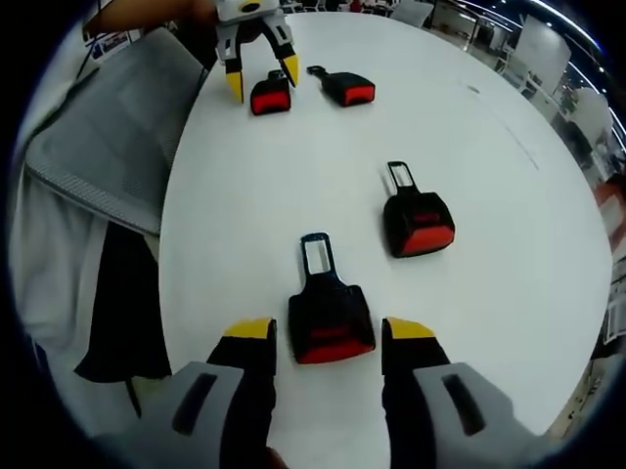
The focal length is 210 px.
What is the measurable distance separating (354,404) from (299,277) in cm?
10.7

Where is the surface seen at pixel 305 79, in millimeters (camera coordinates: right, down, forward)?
(-24, -268, 286)

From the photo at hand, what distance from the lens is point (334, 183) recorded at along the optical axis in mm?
189

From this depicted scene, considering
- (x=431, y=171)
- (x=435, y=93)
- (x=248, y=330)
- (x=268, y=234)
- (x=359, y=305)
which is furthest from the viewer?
(x=435, y=93)

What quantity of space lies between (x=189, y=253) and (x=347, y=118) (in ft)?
0.776

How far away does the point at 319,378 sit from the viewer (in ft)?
0.395

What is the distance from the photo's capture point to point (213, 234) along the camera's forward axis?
0.543 ft

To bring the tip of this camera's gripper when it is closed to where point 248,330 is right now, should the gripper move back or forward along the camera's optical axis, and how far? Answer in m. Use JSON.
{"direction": "back", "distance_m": 0.035}

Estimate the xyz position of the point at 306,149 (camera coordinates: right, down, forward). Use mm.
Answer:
(-13, -91, 208)

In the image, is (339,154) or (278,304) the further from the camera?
(339,154)

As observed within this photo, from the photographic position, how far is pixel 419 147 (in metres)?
0.216

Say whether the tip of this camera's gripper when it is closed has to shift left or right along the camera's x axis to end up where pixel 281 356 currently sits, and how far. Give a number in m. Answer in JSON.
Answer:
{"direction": "left", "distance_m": 0.031}

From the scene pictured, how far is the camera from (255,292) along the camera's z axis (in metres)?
0.146

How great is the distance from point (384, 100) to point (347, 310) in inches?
12.10

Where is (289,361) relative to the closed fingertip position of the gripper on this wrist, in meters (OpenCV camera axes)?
(-0.025, 0.027, 0.000)

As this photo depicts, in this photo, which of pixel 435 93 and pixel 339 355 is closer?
pixel 339 355

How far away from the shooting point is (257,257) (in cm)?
15.8

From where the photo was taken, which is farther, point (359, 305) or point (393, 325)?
point (359, 305)

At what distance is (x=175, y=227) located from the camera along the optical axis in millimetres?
168

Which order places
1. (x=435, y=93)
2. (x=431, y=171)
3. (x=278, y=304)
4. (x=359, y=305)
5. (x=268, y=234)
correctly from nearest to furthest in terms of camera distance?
(x=359, y=305) < (x=278, y=304) < (x=268, y=234) < (x=431, y=171) < (x=435, y=93)

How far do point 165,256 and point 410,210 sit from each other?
0.215 m

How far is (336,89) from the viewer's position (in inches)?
8.88

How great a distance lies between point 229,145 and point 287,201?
0.378 feet

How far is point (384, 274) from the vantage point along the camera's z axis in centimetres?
15.3

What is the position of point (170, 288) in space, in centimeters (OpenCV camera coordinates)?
(-13.0, 4.8, 14.3)

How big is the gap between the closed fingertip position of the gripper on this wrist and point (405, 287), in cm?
7.0

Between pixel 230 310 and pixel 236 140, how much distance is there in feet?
0.624
